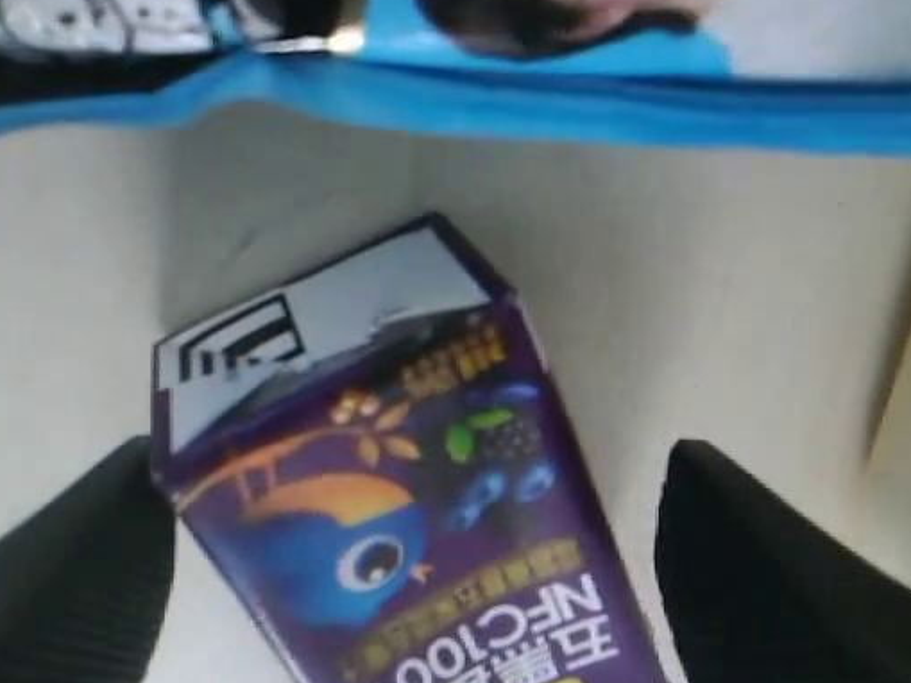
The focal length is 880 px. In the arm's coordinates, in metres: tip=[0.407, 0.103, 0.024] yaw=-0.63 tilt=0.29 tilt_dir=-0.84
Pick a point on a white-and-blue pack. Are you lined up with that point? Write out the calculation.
White-and-blue pack: at (813, 11)
Going straight down, the gripper lands at: (430, 497)
Offset right in the image: about 0.029 m
Offset up in the image: about 0.067 m
Image right, in the arm's axes = (cos(yaw), sin(yaw)) = (cos(-0.63), sin(-0.63)) = (0.808, -0.589)
Image up, in the arm's axes = (-sin(yaw), cos(yaw)) = (0.589, 0.808)
Move = offset right * image right + offset up * image up = 0.029 * (0.808, -0.589) + 0.067 * (0.589, 0.808) = (0.063, 0.037) m
Target = tip + move = (0.407, 0.103) + (0.063, 0.037) = (0.470, 0.140) m
Length of the move = sqrt(0.063^2 + 0.037^2) = 0.073 m
Lined up (within 0.02 m)? 0.073 >= 0.02, so no
